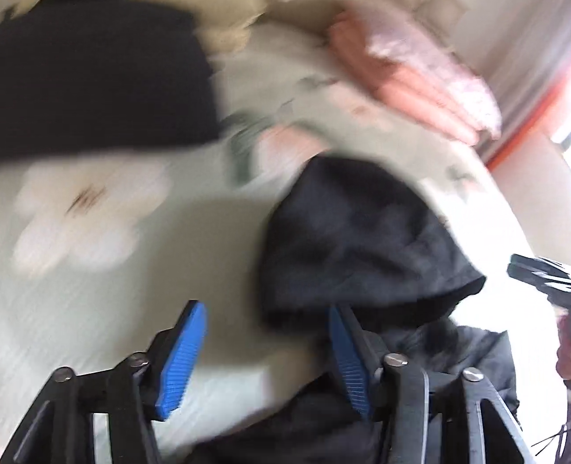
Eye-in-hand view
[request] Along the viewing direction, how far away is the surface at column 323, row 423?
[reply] 17.5 centimeters
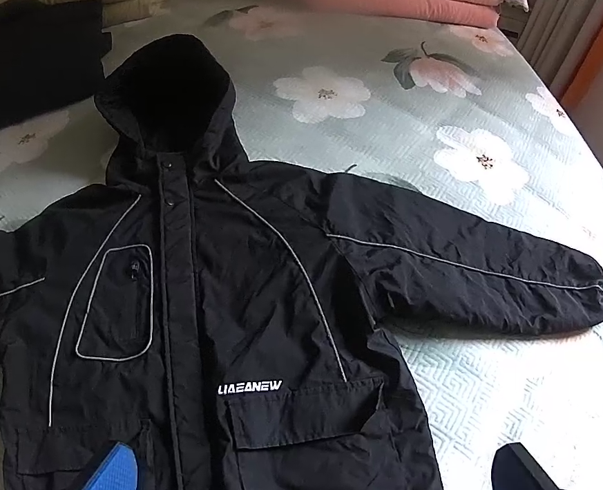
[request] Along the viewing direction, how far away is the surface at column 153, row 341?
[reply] 49.5 centimeters
